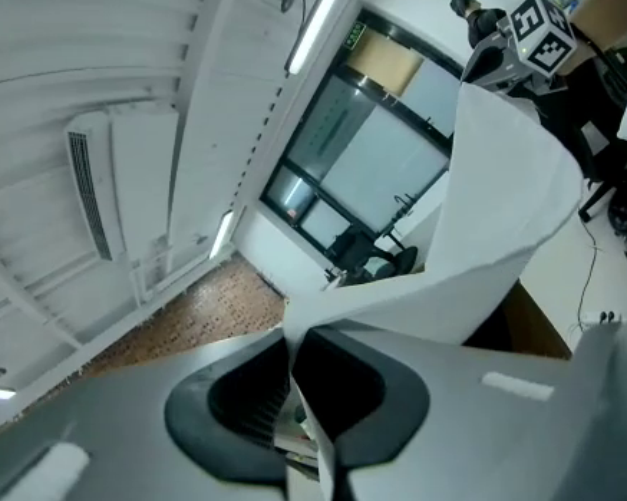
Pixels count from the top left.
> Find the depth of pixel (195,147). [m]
1.910m.
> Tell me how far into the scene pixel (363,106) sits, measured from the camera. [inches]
98.1in.
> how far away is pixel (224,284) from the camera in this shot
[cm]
411.3cm.
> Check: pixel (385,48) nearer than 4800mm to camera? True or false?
True.
